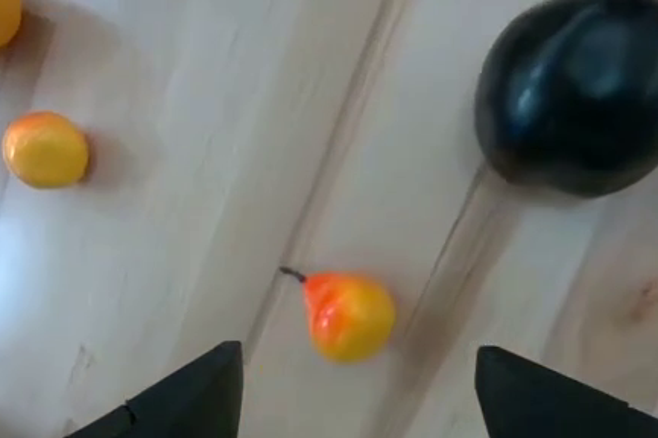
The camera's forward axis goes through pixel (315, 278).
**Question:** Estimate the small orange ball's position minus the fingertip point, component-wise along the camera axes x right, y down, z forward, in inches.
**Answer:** -4.8, -2.8, 3.6

